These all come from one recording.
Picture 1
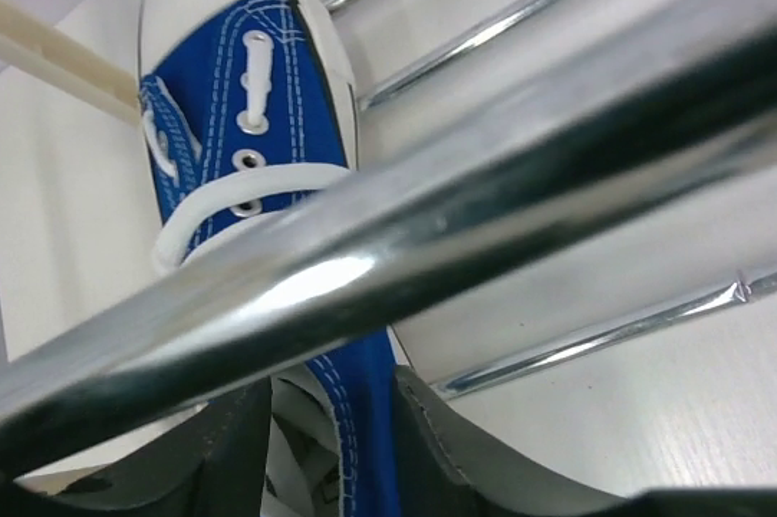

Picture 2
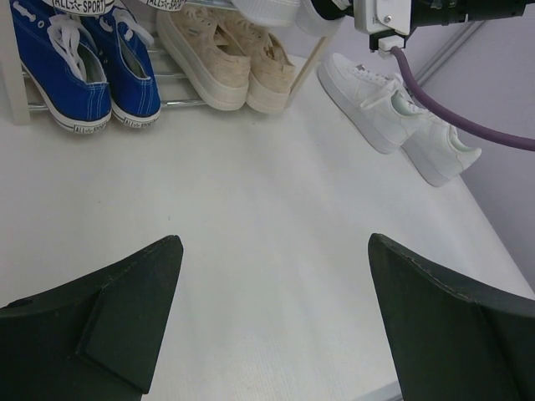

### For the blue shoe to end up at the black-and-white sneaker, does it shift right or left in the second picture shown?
Right

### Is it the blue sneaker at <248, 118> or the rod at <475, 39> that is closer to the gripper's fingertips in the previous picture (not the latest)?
The blue sneaker

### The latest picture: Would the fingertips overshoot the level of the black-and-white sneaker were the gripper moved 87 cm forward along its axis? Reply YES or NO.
YES

